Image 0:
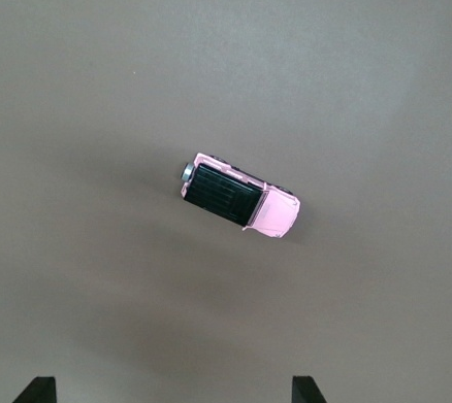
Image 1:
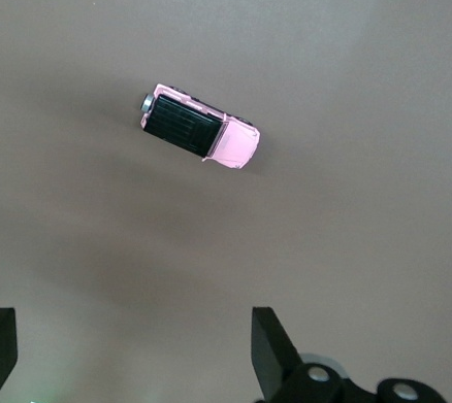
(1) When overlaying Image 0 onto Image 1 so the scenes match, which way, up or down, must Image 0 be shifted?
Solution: Up.
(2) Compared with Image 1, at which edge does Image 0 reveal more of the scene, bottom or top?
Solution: Top.
